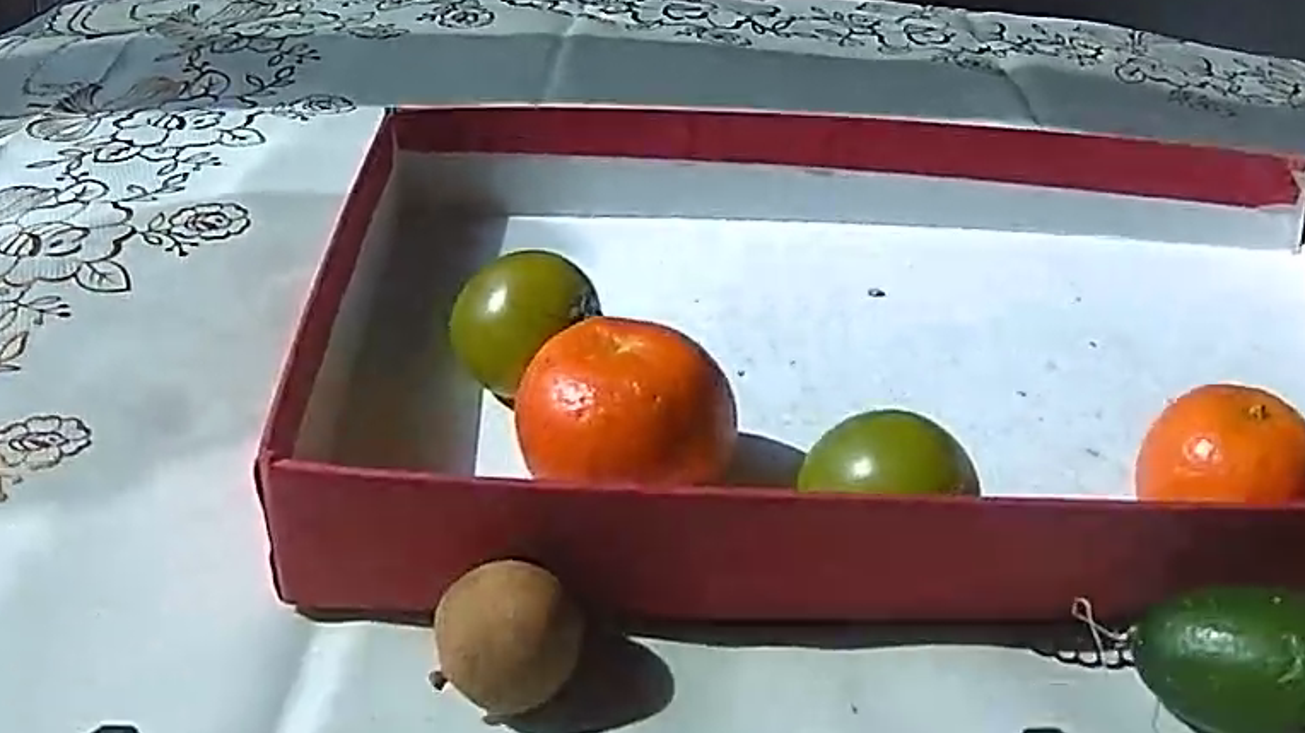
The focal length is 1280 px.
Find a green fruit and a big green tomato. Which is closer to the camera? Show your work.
Green fruit: at (1247, 668), depth ≈ 19.9 cm
Big green tomato: at (887, 451), depth ≈ 23.0 cm
Comparison: 19.9 < 23.0
Closer: green fruit
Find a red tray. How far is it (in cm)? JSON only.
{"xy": [1029, 289], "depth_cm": 35.3}
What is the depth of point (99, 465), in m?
0.272
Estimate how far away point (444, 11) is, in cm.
57.2
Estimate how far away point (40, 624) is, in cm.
22.7
